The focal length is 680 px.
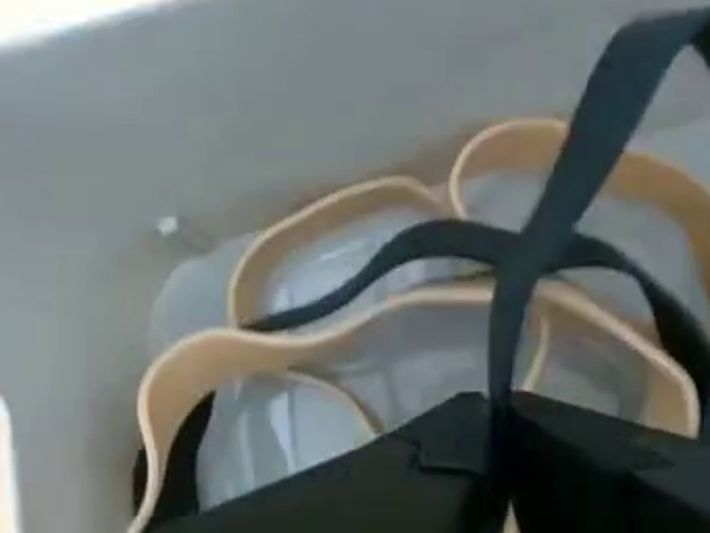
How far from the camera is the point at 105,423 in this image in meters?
0.141

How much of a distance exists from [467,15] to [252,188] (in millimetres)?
59

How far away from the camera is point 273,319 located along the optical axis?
5.98 inches

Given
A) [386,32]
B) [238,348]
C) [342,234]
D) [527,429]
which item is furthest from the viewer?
[342,234]

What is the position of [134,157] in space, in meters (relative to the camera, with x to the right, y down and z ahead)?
(-0.040, -0.020, 0.128)

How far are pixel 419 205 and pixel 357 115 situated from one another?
3.1 centimetres

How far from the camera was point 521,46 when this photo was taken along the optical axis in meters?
0.121

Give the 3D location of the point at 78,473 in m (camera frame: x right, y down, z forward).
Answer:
(-0.052, 0.039, 0.132)

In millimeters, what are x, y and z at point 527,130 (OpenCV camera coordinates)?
(37, -29, 142)

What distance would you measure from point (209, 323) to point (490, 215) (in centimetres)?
6.9

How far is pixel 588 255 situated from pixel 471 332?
0.098 feet

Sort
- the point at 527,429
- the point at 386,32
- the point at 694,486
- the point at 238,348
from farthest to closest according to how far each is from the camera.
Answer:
the point at 238,348 > the point at 386,32 > the point at 527,429 > the point at 694,486

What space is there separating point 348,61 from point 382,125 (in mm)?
22

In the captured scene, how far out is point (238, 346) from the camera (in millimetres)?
132

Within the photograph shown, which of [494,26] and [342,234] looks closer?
[494,26]

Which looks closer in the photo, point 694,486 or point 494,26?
point 694,486

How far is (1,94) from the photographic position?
105 millimetres

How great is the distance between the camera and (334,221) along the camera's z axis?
6.11 inches

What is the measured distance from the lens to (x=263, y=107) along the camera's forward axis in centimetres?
12.2

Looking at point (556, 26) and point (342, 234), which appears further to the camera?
point (342, 234)

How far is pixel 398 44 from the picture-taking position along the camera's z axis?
11.4cm

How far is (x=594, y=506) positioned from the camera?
0.063 meters

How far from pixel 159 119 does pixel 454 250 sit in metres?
0.062
